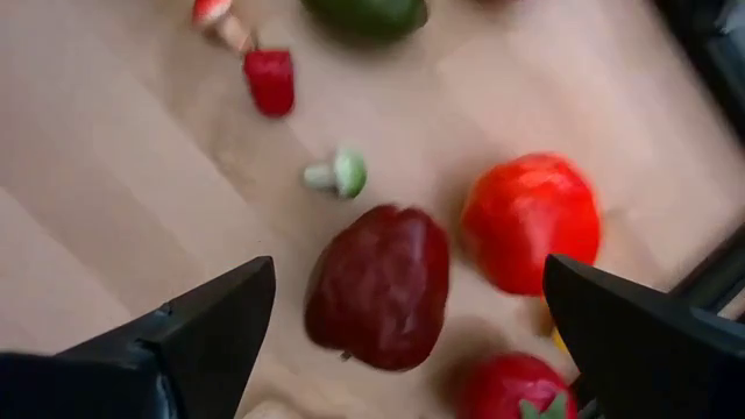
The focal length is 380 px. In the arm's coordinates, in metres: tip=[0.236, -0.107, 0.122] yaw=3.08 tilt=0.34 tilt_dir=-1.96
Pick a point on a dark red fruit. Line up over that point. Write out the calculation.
Dark red fruit: pixel (378, 285)
Going straight down, the gripper lands at: (376, 241)
Gap right in the picture ≈ 0.000 m
Gap up in the picture ≈ -0.020 m
Picture right, in the arm's axes = (cos(yaw), sin(yaw)) = (cos(3.08), sin(3.08)) = (-0.998, 0.062)
Picture up, in the arm's axes = (-sin(yaw), cos(yaw)) = (-0.062, -0.998)
Move = gap right * picture right + gap up * picture up = 0.000 * (-0.998, 0.062) + (-0.020) * (-0.062, -0.998) = (0.001, 0.020) m
Goal = tip + move = (0.236, -0.107) + (0.001, 0.020) = (0.237, -0.087) m
Distance to move = sqrt(0.001^2 + 0.020^2) = 0.02002 m
Lined up before moving (within 0.02 m)? 0.02002 >= 0.02, so no
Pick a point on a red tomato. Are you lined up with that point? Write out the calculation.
Red tomato: pixel (530, 221)
Going straight down, the gripper lands at: (376, 241)
Gap right in the picture ≈ 0.081 m
Gap up in the picture ≈ 0.009 m
Picture right, in the arm's axes = (cos(yaw), sin(yaw)) = (cos(3.08), sin(3.08)) = (-0.998, 0.062)
Picture up, in the arm's axes = (-sin(yaw), cos(yaw)) = (-0.062, -0.998)
Move = gap right * picture right + gap up * picture up = 0.081 * (-0.998, 0.062) + 0.009 * (-0.062, -0.998) = (-0.081, -0.004) m
Goal = tip + move = (0.236, -0.107) + (-0.081, -0.004) = (0.155, -0.111) m
Distance to move = sqrt((-0.081)^2 + (-0.004)^2) = 0.081 m
Lined up (within 0.02 m)? 0.081 >= 0.02, so no
